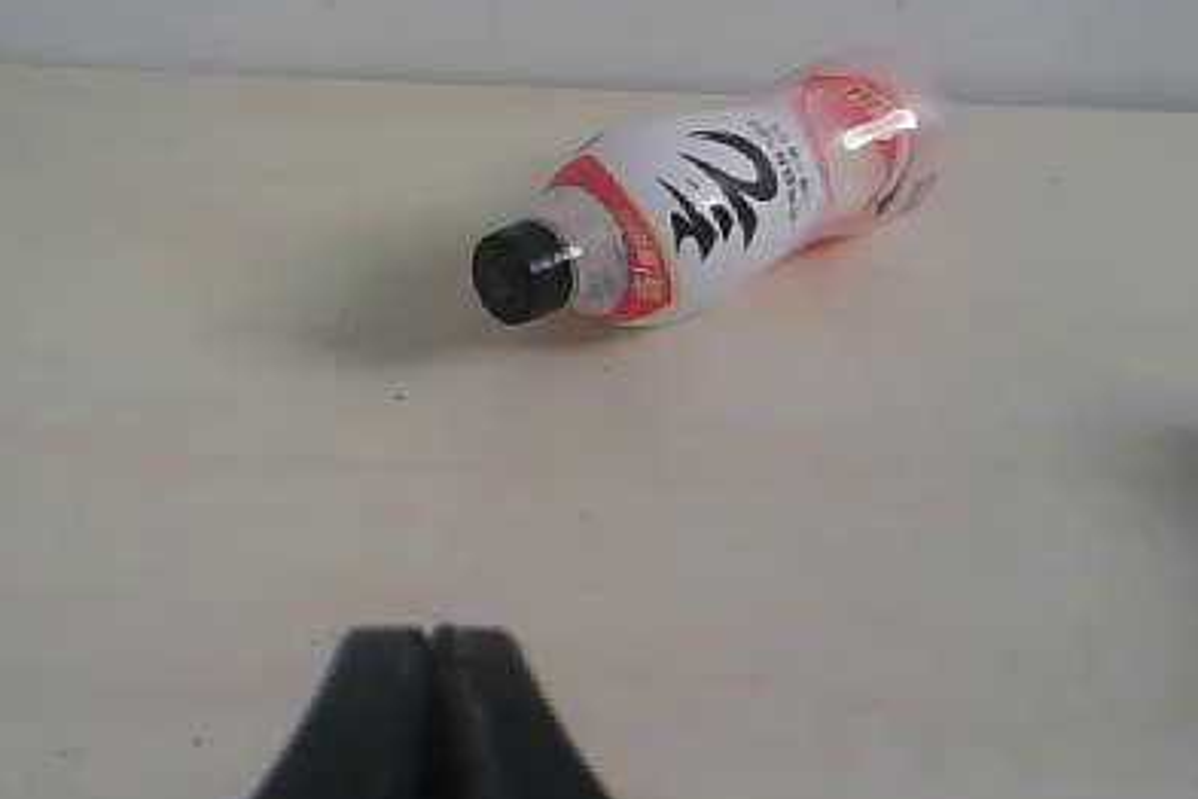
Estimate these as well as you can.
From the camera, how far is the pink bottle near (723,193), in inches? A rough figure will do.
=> 19 inches
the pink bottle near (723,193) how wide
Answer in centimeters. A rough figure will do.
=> 6 centimeters
